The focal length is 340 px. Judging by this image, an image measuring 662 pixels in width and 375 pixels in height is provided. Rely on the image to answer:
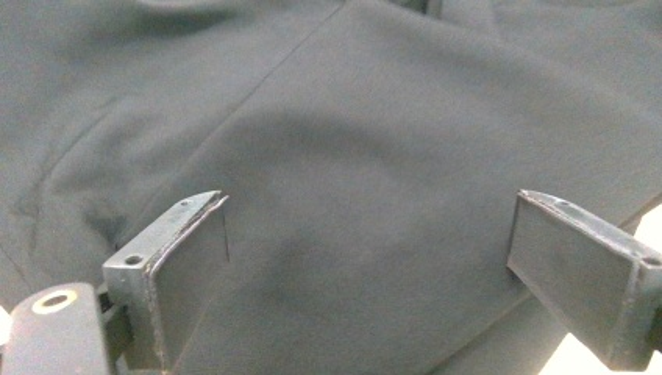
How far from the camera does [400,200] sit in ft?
0.53

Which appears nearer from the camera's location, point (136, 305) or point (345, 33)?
point (136, 305)

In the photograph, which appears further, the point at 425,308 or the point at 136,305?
the point at 425,308

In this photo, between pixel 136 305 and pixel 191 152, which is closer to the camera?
pixel 136 305

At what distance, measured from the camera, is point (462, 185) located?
16.4 cm

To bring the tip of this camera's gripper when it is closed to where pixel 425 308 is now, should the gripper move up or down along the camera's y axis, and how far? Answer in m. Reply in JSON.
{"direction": "down", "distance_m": 0.040}

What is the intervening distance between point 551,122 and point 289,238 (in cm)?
14.9

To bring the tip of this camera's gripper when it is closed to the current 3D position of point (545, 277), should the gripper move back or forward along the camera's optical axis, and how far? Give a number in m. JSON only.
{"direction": "back", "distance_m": 0.025}

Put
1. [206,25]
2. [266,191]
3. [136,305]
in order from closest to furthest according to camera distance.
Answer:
[136,305], [266,191], [206,25]

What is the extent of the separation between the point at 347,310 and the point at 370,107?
0.10m

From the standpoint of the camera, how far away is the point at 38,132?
0.18 m

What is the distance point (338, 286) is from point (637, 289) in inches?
3.90

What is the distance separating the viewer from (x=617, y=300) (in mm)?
67

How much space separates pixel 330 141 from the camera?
0.17 metres

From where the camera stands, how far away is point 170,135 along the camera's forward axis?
0.17 metres

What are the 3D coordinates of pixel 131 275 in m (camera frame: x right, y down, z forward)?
(-0.038, 0.017, 0.064)

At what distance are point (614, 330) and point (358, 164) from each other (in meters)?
0.12

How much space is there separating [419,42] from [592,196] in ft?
0.39

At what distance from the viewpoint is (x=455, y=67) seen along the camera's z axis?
0.623ft

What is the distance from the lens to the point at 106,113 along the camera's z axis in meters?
0.18

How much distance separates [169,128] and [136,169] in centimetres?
2.6

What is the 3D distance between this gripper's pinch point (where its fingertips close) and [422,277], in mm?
48

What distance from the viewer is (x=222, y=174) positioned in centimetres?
16.5

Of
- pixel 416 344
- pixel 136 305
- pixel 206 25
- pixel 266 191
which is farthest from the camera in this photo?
pixel 206 25

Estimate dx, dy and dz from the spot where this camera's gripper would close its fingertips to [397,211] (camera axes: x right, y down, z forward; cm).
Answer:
(2.1, 0.4, 4.5)

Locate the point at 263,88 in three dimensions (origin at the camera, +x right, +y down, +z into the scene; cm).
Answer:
(-3.6, -5.3, 18.0)

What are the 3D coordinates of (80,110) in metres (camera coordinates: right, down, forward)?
(-0.137, -0.042, 0.183)
